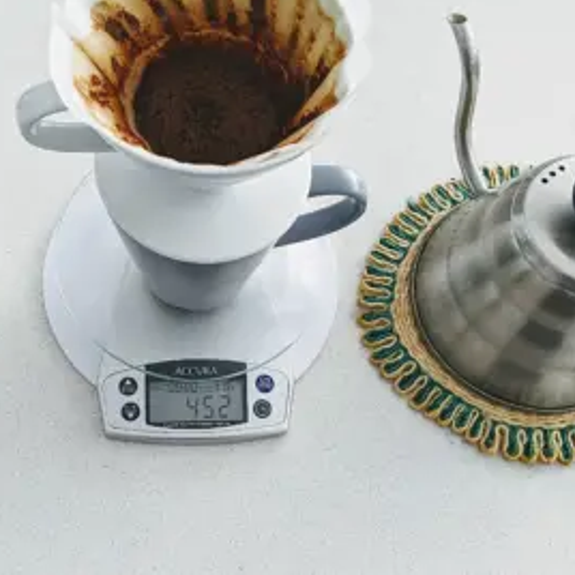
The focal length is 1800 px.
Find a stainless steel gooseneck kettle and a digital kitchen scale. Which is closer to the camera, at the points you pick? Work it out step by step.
Stainless steel gooseneck kettle: at (565, 295), depth: about 85.7 cm
Digital kitchen scale: at (179, 344), depth: about 94.9 cm
Comparison: 85.7 < 94.9
Closer to the camera: stainless steel gooseneck kettle
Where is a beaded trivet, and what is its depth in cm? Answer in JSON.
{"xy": [466, 402], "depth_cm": 93.8}
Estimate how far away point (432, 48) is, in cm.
104.5
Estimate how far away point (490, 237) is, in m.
0.90
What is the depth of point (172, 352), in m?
0.95
